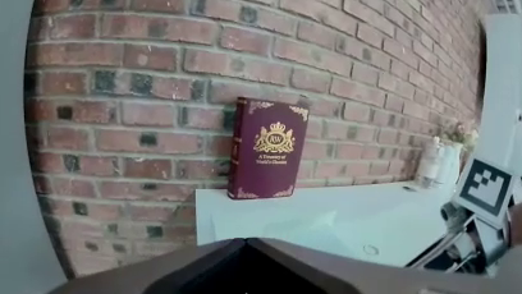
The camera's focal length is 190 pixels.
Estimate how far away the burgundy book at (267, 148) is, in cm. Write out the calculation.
Real span ≈ 21.1 cm
Endpoints: (262, 197), (273, 101)
Span in the image = sqrt((273 - 262)^2 + (197 - 101)^2) = 97 px
Depth = focal length * real span / span in the image = 190 * 21.1 / 97 = 41.3 cm
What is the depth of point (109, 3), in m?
0.294
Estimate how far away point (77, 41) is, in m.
0.295
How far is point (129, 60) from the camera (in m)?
0.335
